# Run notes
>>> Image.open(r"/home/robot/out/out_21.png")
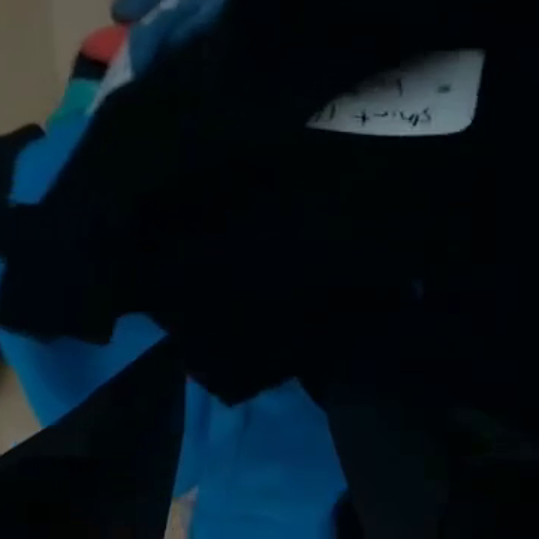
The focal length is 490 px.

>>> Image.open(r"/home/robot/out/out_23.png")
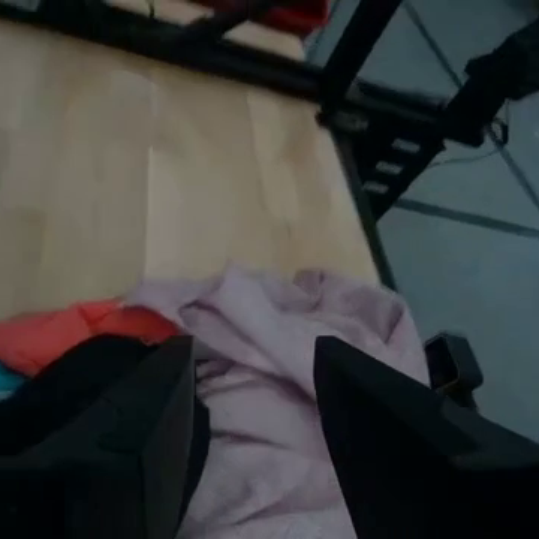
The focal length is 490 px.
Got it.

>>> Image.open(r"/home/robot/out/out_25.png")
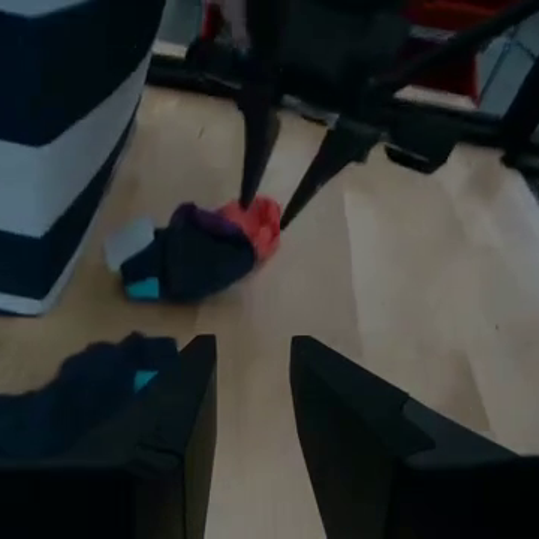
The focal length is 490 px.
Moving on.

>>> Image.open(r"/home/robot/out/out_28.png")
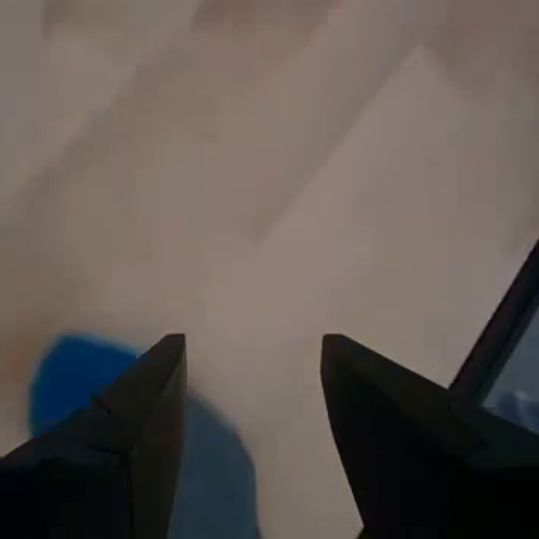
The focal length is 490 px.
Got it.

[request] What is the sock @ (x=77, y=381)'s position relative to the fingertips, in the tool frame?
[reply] 6.4 cm to the left, 5.0 cm down, 6.9 cm forward
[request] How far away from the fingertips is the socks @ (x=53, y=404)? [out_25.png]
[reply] 20.9 cm
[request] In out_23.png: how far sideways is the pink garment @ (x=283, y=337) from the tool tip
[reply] 3.7 cm to the right
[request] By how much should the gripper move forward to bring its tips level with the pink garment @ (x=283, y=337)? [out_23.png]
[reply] 19.5 cm
